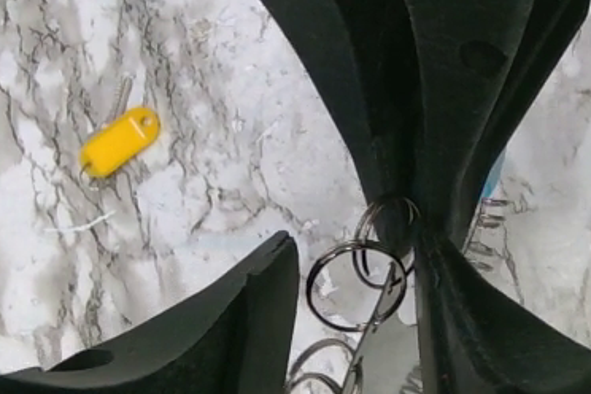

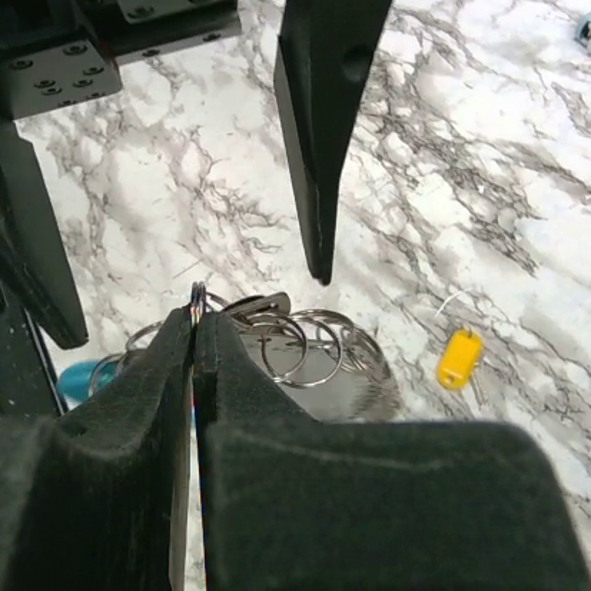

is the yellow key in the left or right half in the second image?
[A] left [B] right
[B] right
